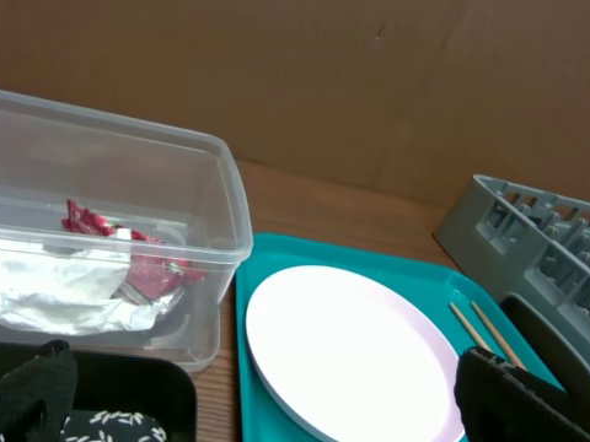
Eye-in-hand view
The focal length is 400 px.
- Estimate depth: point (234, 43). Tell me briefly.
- Approximately 52.4 cm.
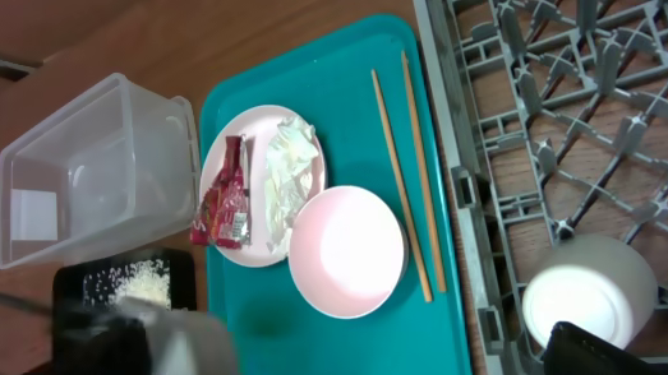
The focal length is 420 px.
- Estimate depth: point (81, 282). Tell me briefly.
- Approximately 65.6 cm.
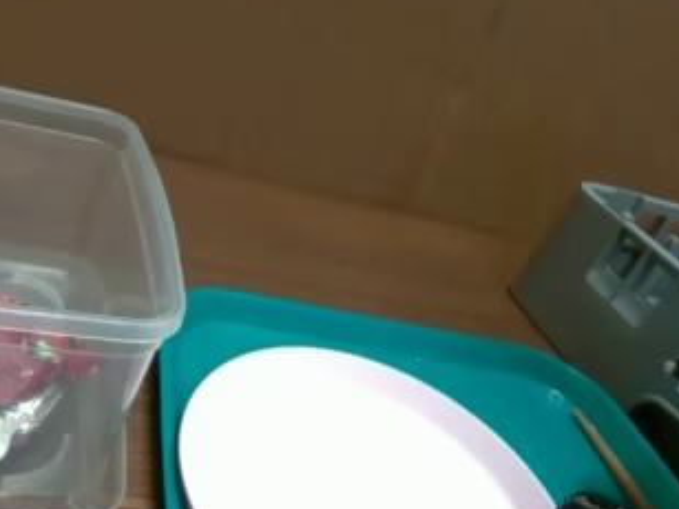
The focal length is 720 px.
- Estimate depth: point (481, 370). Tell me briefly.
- Approximately 49.0 cm.
